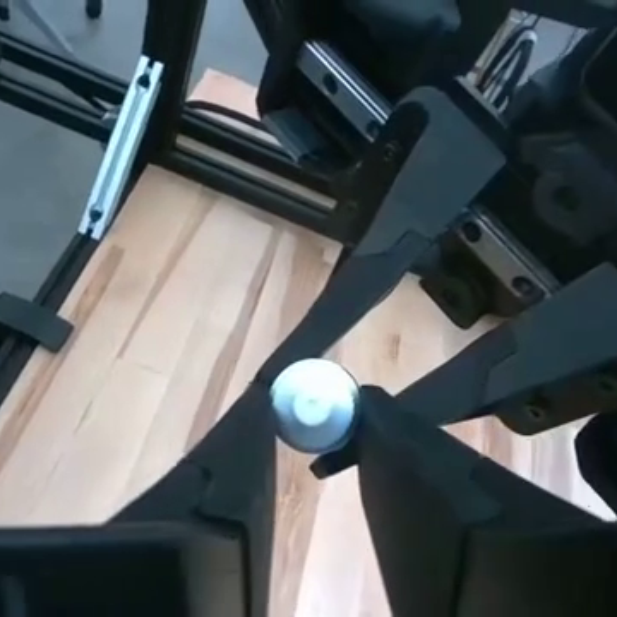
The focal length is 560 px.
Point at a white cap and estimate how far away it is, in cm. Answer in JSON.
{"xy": [314, 391], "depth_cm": 10.1}
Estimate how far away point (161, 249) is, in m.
0.487
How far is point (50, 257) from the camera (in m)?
1.398
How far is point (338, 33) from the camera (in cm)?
16.9
